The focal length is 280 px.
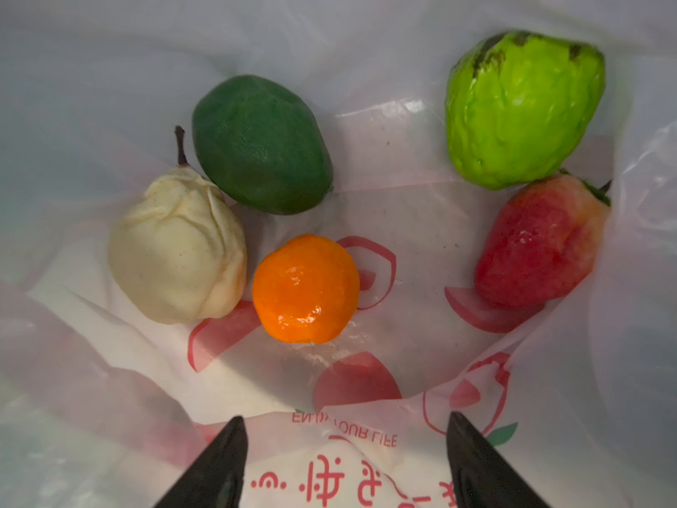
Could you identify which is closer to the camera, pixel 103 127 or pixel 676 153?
pixel 676 153

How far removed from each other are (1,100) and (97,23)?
100 mm

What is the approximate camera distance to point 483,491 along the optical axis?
0.066 m

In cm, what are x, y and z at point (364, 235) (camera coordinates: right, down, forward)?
(1.8, -1.1, 19.6)

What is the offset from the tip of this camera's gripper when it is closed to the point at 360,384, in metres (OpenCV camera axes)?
(0.014, 0.027, 0.094)

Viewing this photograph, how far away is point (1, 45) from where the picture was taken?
25.3 centimetres

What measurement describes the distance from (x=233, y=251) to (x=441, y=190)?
5.50 inches

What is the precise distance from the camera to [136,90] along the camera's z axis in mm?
233

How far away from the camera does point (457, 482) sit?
0.082m

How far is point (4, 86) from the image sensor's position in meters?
0.248

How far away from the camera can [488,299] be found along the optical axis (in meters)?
0.177

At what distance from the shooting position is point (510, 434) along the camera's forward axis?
0.417 ft

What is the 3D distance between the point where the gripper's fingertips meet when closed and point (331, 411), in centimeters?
9.4

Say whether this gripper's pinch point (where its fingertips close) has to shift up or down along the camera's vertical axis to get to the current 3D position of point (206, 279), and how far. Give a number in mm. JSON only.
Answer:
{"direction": "up", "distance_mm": 40}

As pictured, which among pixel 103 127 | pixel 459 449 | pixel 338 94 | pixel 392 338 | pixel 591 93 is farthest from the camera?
pixel 103 127

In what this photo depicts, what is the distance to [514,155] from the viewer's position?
0.469ft

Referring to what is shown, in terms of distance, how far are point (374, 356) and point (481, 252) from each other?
3.68 inches

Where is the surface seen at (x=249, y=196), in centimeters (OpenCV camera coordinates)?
(-5.0, -3.0, 16.2)

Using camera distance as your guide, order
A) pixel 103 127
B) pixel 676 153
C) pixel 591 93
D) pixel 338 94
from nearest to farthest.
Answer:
pixel 676 153, pixel 591 93, pixel 338 94, pixel 103 127

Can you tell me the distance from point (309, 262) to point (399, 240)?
68mm

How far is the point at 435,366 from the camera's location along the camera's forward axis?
181 mm

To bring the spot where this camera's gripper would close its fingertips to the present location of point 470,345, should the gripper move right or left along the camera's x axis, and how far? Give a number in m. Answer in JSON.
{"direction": "right", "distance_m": 0.084}

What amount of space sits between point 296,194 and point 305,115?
1.67 inches

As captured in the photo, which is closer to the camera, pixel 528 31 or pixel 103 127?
pixel 528 31

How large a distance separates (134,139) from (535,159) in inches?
10.75

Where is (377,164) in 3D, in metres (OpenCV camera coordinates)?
(0.028, -0.058, 0.200)

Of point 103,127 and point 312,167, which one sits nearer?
point 312,167
